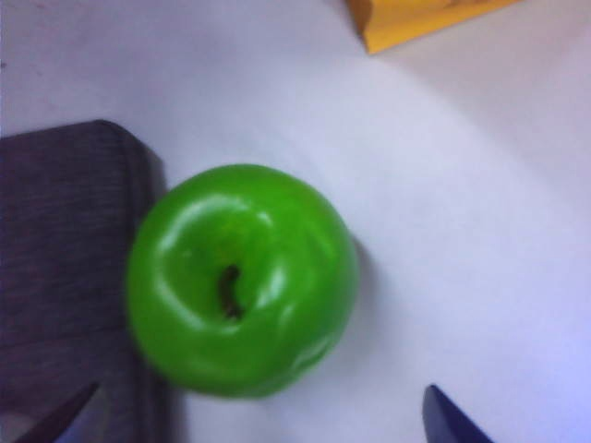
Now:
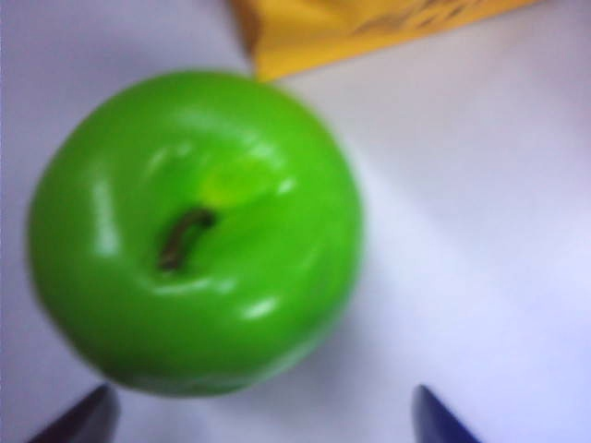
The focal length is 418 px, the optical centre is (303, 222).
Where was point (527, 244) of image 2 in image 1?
out of view
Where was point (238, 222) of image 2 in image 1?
moved
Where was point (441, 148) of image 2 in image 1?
[529, 98]
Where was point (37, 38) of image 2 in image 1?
[206, 35]
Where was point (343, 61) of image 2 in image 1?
[440, 30]
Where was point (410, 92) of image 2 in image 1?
[501, 51]
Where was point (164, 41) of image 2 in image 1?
[296, 28]
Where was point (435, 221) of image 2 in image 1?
[521, 160]
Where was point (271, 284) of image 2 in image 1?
moved
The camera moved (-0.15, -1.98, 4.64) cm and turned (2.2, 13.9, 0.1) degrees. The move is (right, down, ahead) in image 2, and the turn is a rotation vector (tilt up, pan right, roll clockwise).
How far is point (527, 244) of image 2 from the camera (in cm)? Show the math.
In image 1: out of view, so can't triangulate
Estimated depth: about 16.4 cm
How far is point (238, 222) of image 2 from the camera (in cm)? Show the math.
In image 1: it moved, so can't triangulate
Estimated depth: about 9.2 cm
